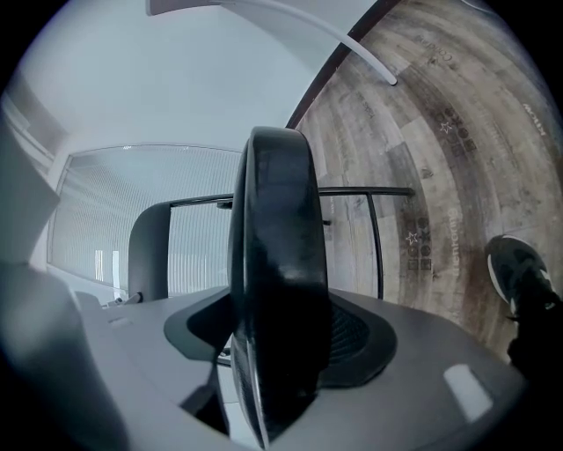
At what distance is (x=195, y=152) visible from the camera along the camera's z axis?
829mm

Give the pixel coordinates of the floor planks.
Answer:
[421, 240]

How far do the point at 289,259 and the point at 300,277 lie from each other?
1.5 centimetres

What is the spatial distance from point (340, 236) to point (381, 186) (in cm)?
27.5

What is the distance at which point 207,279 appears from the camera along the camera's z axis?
754 mm

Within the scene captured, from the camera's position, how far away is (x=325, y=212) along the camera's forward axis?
2.242 feet

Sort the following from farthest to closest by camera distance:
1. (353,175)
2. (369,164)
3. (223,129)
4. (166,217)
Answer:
(223,129) > (353,175) > (369,164) > (166,217)

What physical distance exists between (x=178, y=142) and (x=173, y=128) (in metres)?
0.227

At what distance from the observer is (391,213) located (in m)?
0.361

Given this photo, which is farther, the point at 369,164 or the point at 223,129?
the point at 223,129

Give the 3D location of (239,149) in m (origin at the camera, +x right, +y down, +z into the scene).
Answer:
(-0.321, -0.592, 0.953)

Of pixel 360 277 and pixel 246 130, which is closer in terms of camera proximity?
pixel 360 277

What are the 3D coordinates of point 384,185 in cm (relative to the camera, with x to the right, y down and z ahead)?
(36.2, -13.2, 37.9)

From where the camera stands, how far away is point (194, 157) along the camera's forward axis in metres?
0.825

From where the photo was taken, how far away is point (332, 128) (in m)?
0.617

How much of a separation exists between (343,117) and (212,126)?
1.031 m

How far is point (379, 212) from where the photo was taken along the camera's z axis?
0.402 meters

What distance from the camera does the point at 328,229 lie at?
0.652m
